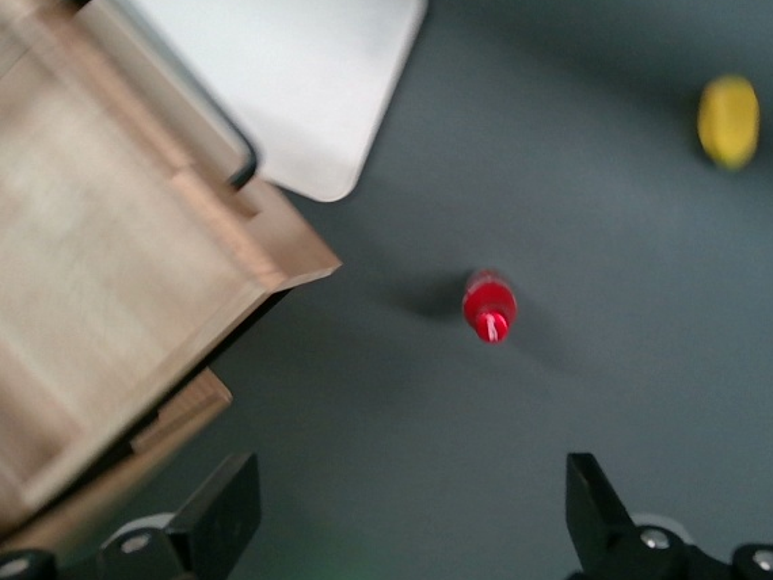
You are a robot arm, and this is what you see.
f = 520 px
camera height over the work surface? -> ~0.614 meters
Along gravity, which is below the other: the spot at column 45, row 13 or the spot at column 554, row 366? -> The spot at column 554, row 366
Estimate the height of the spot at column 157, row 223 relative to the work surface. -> ~0.270 meters
